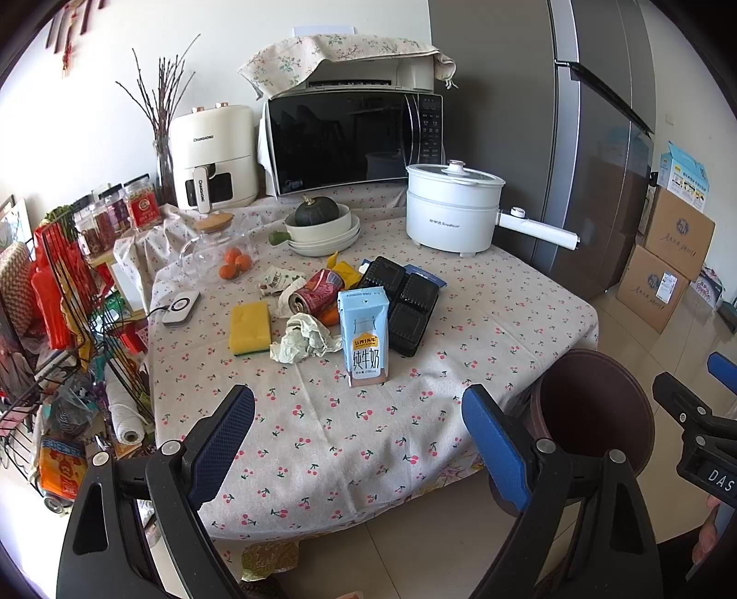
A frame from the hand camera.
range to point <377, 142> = 0.62 m
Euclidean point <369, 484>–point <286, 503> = 0.09 m
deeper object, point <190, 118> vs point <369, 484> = point <190, 118>
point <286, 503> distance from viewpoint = 0.23 m
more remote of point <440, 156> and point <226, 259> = point <440, 156>
